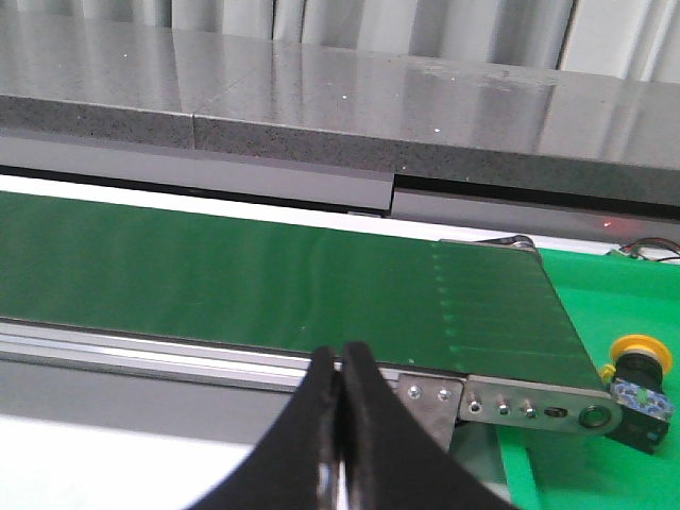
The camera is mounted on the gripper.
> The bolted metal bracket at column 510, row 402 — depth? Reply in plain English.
In camera coordinates, the bolted metal bracket at column 510, row 402 has a depth of 27.2 cm.
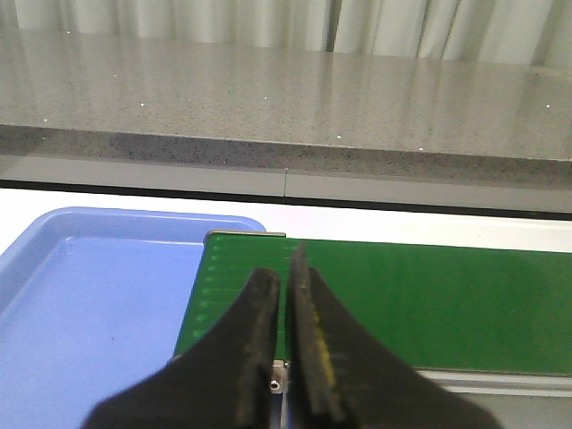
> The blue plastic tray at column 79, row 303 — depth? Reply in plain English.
In camera coordinates, the blue plastic tray at column 79, row 303 has a depth of 43.1 cm.
